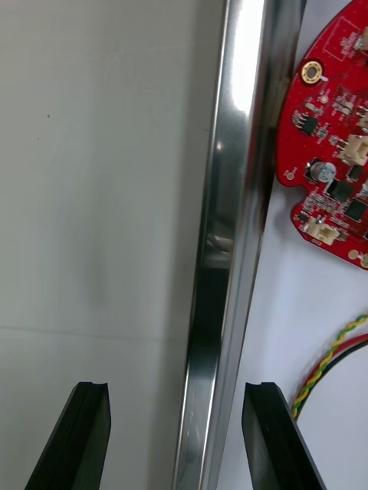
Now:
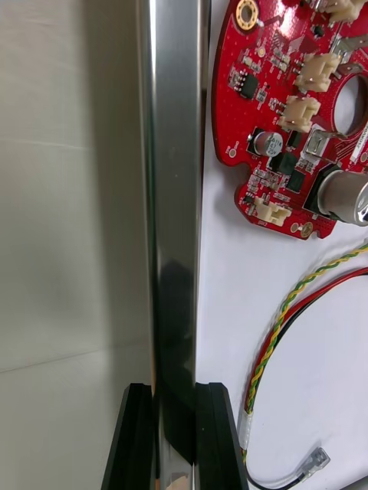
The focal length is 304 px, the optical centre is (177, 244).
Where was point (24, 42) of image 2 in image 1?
out of view
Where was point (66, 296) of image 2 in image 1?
out of view
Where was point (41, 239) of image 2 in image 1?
out of view
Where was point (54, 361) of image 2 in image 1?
out of view
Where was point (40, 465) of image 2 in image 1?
out of view
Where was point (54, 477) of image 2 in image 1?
out of view
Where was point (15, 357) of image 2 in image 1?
out of view
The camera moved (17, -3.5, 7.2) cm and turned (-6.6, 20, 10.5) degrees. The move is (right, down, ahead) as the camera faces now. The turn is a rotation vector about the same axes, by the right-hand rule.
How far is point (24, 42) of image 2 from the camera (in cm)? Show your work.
Same point in image 1: out of view, so can't triangulate
Depth by eye ≈ 7.2 cm
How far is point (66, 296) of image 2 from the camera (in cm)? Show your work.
Same point in image 1: out of view, so can't triangulate
Depth by eye ≈ 9.8 cm
